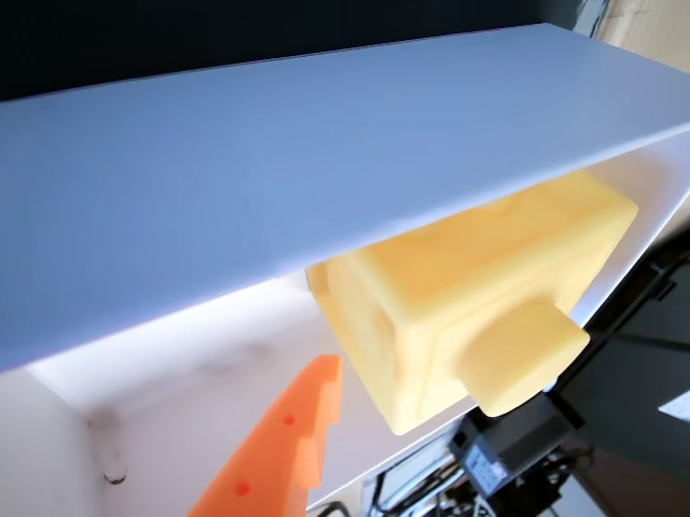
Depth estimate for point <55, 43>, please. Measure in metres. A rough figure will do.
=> Somewhere near 0.10 m.
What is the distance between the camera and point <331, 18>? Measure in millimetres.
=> 134 mm.
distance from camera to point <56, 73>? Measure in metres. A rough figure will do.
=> It's about 0.11 m away.
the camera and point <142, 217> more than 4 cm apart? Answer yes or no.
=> Yes
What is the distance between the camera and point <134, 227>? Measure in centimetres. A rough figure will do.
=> Roughly 7 cm from the viewpoint.
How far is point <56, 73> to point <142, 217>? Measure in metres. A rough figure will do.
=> I get 0.07 m.
